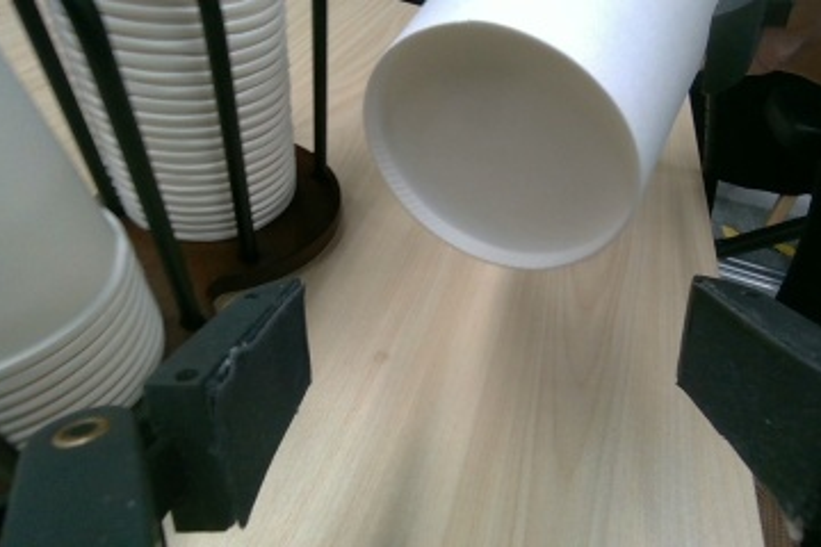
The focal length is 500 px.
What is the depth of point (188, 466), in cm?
6.6
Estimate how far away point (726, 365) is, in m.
0.082
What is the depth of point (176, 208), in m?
0.195
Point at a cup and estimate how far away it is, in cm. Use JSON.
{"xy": [534, 117], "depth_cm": 8.6}
